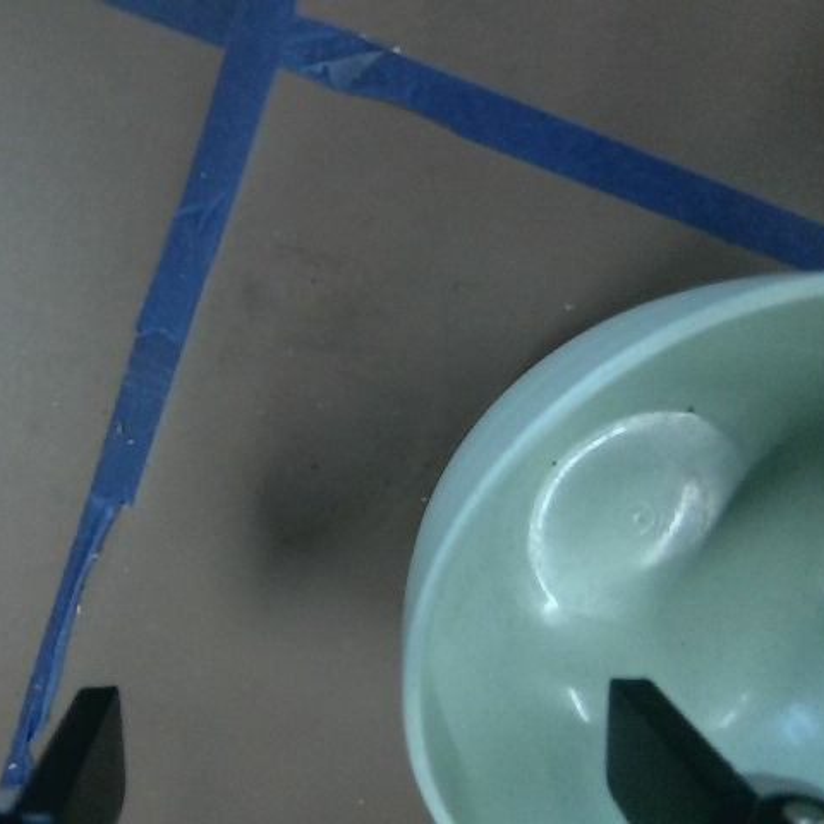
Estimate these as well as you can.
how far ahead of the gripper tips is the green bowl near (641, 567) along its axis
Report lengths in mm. ~31 millimetres.
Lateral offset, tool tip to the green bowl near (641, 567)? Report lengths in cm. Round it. 7 centimetres to the right.
